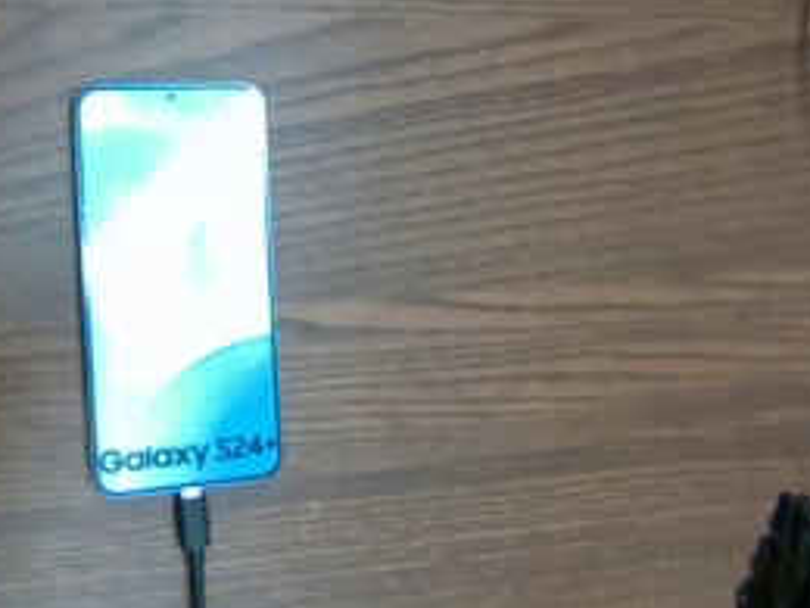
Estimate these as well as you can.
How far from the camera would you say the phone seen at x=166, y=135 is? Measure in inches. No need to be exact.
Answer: Maybe 16 in.
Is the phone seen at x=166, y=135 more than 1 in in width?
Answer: yes
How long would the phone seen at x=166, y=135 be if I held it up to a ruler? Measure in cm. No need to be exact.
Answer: It's 16 cm long.
